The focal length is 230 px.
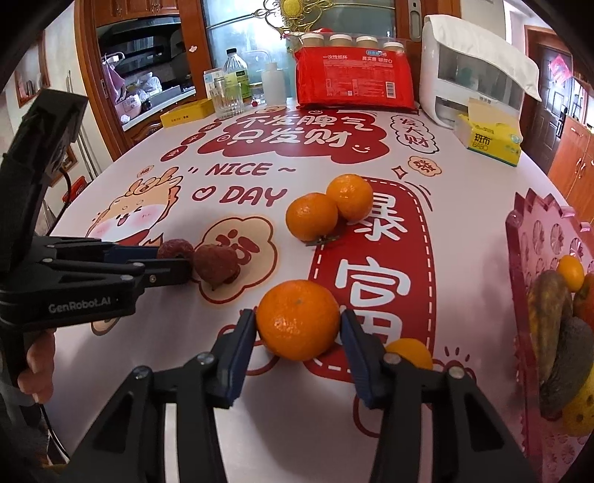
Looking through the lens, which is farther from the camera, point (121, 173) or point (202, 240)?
point (121, 173)

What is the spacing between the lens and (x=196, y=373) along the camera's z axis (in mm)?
65

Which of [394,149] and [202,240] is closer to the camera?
[202,240]

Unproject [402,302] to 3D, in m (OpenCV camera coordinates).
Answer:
(0.071, 0.032, 0.141)

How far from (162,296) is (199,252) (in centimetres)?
5.6

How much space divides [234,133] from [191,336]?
383 millimetres

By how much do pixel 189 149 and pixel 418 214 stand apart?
0.40 meters

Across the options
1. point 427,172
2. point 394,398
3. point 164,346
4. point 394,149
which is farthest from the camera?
point 394,149

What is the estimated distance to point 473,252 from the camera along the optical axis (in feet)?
0.53

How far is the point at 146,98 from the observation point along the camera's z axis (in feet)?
3.37

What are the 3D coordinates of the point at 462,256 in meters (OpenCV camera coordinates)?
(0.142, 0.001, 0.159)

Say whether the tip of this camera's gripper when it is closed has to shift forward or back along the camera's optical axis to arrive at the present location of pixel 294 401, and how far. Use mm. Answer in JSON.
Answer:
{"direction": "back", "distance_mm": 21}

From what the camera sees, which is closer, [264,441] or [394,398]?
[394,398]

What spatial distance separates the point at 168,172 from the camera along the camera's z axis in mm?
306

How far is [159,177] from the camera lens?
0.992ft

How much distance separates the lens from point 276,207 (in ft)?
0.70

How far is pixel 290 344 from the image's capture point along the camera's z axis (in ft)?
0.33

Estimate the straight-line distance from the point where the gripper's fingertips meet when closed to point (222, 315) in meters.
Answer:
0.06

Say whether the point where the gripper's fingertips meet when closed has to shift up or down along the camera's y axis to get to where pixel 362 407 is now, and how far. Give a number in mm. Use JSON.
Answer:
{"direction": "down", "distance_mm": 48}

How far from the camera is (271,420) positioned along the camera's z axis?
0.334ft

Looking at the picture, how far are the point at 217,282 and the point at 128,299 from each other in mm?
73

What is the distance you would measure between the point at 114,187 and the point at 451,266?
53.2 cm

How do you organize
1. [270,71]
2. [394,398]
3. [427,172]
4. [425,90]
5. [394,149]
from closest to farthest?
[394,398] < [427,172] < [394,149] < [425,90] < [270,71]

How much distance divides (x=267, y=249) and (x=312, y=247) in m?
0.04

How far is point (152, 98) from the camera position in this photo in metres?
1.07

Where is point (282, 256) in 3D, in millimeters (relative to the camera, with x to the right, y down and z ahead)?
(-12, 1, 175)

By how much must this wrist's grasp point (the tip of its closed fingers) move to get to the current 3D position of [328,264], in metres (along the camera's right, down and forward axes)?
(0.022, -0.030, 0.038)
